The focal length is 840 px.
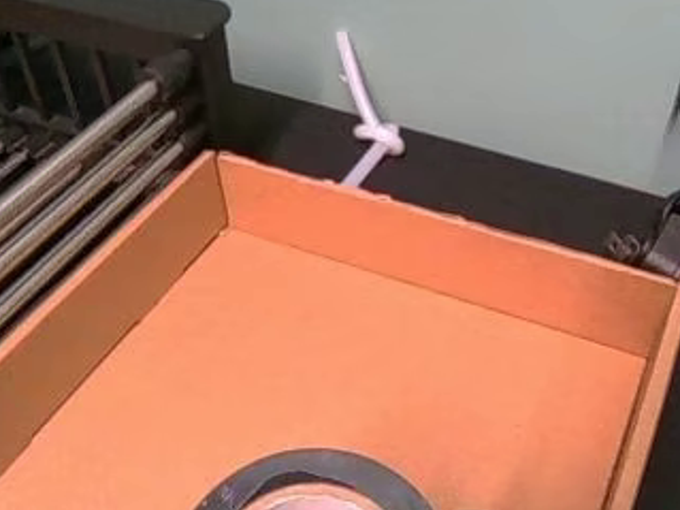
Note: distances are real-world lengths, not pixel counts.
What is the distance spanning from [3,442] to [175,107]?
142mm

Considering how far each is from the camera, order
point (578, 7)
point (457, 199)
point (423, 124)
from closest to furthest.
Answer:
point (578, 7)
point (457, 199)
point (423, 124)

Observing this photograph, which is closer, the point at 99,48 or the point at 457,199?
the point at 99,48

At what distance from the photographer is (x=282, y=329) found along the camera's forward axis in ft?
1.09

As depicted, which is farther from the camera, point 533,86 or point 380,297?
point 533,86

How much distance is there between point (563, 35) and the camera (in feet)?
1.22

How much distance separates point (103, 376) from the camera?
0.32m

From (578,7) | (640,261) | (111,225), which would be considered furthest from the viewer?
(578,7)

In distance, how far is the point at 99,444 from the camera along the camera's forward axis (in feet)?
0.97

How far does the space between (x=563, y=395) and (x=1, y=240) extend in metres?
0.20

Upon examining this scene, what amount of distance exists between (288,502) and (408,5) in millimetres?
277

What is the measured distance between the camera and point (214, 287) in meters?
0.35

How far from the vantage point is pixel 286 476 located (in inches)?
7.56

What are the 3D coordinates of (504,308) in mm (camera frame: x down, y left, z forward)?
(21, -65, 330)

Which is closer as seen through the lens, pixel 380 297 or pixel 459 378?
pixel 459 378

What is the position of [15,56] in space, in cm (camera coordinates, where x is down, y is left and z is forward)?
(-9.7, 15.9, 42.5)

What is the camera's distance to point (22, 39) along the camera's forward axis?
0.39 meters

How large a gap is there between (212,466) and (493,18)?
0.768 ft

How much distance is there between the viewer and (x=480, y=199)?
15.31 inches

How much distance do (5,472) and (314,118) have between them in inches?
9.40

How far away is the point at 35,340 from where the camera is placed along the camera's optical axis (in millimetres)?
287

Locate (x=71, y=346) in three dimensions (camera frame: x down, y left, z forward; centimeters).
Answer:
(3.3, 9.5, 30.5)

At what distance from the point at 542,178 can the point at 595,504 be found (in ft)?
0.59
